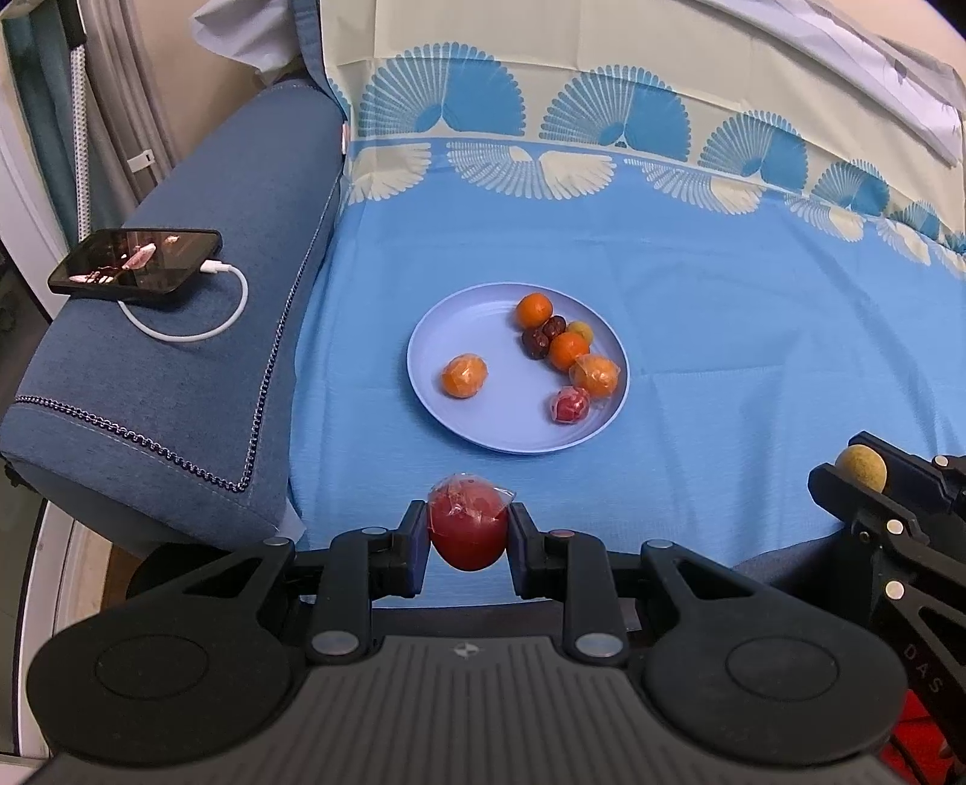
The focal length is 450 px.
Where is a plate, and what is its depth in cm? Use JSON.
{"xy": [508, 418], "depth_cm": 37.7}
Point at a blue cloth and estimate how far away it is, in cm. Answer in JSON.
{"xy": [770, 336], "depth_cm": 44.1}
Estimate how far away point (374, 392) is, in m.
0.39
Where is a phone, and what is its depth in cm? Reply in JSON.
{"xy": [132, 265], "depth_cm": 25.1}
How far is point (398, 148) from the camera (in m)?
0.62
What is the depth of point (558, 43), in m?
0.52
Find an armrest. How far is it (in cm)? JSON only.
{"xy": [136, 432], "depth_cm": 21.1}
